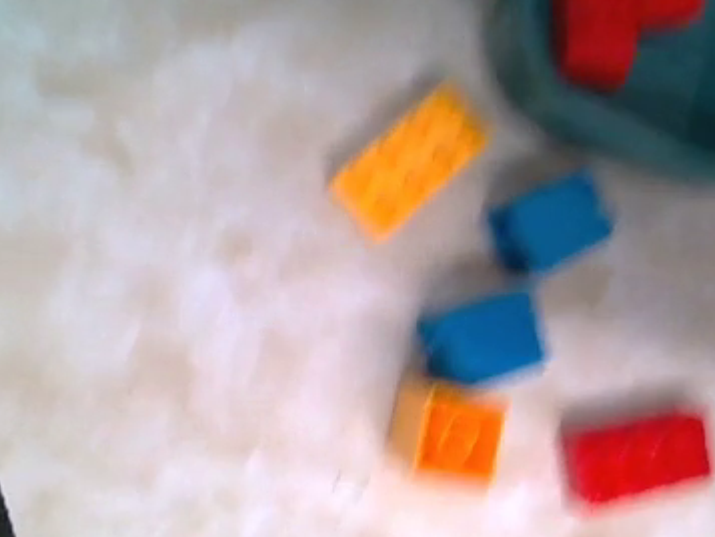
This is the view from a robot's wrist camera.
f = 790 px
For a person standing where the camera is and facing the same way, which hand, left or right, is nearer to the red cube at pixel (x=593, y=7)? right
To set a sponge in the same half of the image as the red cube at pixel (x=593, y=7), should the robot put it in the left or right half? right
